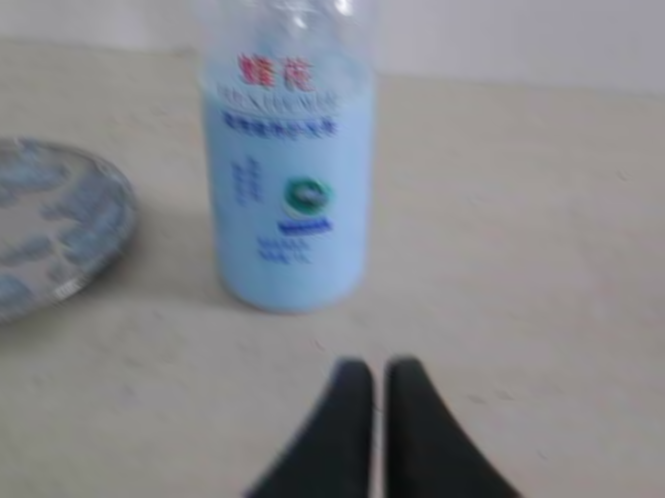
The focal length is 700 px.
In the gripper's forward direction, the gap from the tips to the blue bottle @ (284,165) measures 8.7 in.
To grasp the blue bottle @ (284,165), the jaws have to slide left.
